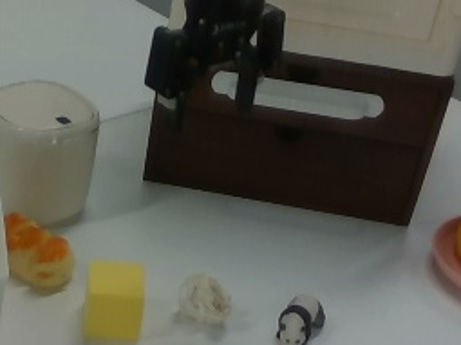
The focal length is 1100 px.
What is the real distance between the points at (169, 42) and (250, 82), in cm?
12.8
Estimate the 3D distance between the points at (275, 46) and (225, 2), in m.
0.109
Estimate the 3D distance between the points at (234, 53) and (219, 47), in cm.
3.1
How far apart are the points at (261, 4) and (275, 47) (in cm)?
8.3
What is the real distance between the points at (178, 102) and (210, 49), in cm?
5.7
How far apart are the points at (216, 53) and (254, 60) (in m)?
0.055
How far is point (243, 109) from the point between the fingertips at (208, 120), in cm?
4.3
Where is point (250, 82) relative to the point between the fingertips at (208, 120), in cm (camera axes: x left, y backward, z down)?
-4.1, 0.0, -3.7
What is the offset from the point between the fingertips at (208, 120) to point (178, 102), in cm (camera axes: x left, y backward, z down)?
3.4, 4.7, -1.2
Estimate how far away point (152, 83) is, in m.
1.015
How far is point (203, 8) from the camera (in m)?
0.983
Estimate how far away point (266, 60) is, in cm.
107.4
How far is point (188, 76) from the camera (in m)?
1.014
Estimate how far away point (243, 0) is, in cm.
97.3
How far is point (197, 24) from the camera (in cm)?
99.5
